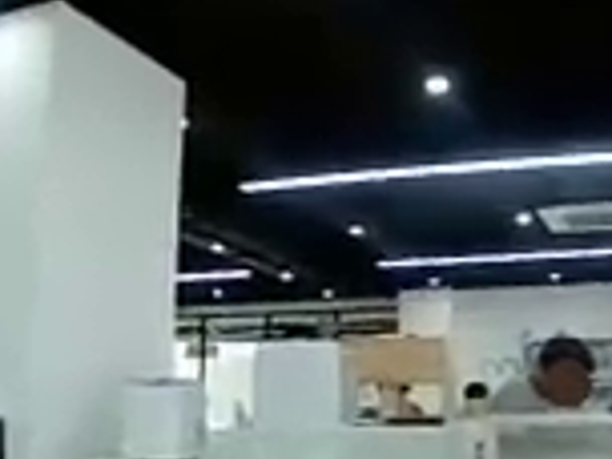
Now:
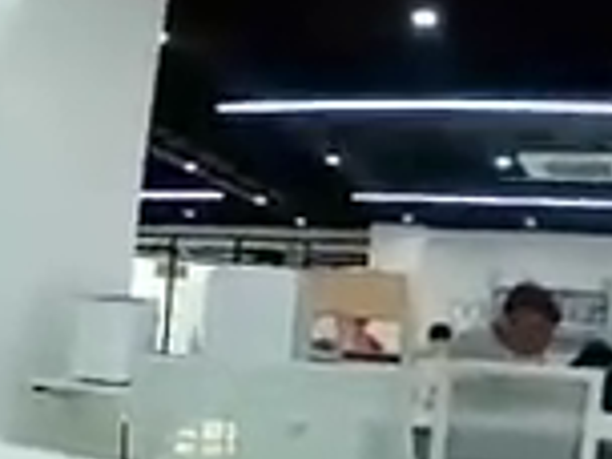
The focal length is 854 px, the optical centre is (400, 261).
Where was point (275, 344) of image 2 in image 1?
[324, 414]
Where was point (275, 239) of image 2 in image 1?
[306, 313]
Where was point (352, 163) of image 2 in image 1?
[375, 232]
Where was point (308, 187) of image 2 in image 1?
[332, 259]
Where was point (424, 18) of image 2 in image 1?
[437, 84]
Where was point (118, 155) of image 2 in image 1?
[150, 240]
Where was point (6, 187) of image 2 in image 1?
[46, 279]
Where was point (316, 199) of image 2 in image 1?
[340, 270]
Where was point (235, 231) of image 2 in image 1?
[265, 308]
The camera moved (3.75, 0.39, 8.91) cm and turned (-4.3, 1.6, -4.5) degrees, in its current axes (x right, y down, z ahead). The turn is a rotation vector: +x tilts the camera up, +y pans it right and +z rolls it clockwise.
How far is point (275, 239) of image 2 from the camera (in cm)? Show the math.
In image 1: (306, 313)
Lens distortion: small
Corrected for the turn = (306, 313) rotated by (4.3, -1.6, 4.5) degrees = (281, 240)
Shift in x = 281 - 275 = 6 px, too small to triangulate
Depth by eye ≈ 535.3 cm
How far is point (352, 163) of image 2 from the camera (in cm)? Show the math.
In image 1: (375, 232)
Lens distortion: small
Corrected for the turn = (375, 232) rotated by (4.3, -1.6, 4.5) degrees = (356, 165)
Shift in x = 356 - 352 = 4 px, too small to triangulate
Depth by eye ≈ 541.8 cm
